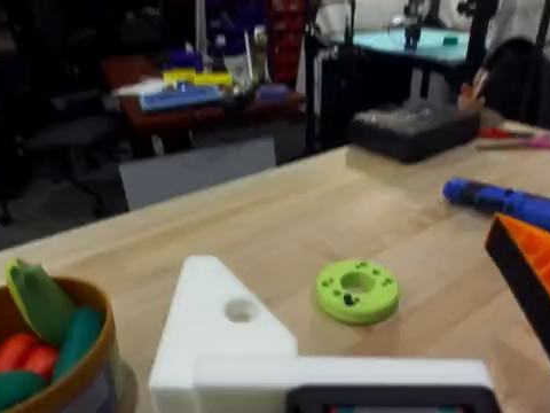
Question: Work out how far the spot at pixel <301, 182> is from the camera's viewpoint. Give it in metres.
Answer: 0.732 m.

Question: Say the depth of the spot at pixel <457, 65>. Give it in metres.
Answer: 1.610 m.

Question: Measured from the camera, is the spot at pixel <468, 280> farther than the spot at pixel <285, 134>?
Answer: No.

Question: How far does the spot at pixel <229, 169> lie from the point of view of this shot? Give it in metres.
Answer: 1.722 m.

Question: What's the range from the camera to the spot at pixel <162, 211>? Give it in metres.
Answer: 0.662 m.

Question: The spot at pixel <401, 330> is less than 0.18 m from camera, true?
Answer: No.

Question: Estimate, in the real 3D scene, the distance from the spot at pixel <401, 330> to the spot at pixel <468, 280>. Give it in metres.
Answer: 0.122 m.

